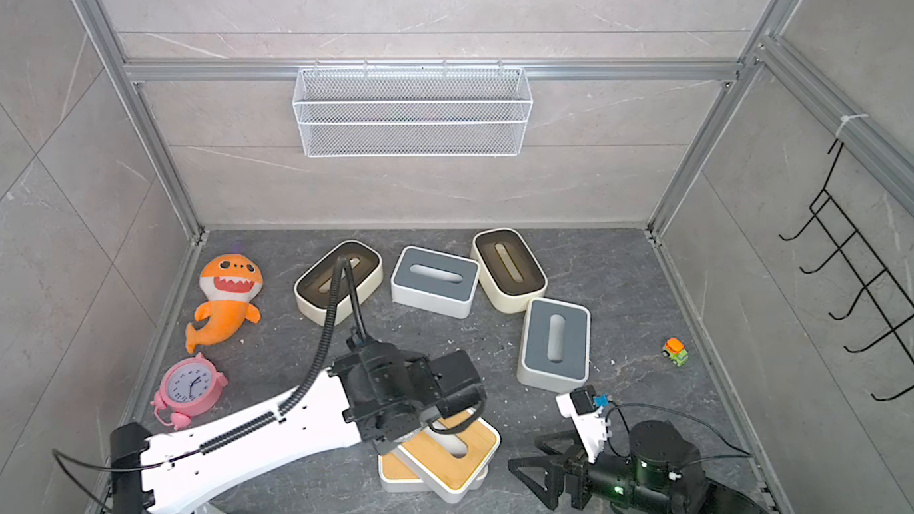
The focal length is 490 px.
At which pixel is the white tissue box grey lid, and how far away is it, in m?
(435, 281), 1.056 m
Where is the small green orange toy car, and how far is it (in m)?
(675, 349), 0.981 m
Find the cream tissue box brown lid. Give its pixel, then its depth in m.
(511, 276), 1.056 m
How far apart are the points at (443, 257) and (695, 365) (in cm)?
56.4
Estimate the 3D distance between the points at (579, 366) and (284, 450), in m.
0.663
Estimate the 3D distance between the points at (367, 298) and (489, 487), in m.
0.456
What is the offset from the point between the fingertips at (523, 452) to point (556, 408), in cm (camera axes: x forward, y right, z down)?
-5.1, 3.3, -7.9
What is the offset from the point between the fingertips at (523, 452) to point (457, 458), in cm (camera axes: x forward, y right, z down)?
4.5, -9.1, 2.6
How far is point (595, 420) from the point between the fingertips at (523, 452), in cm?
12.4
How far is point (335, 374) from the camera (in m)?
0.450
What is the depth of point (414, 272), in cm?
111.2
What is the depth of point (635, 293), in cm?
111.2
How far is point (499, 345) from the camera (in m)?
1.017
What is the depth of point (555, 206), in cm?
122.5
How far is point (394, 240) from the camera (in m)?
1.212
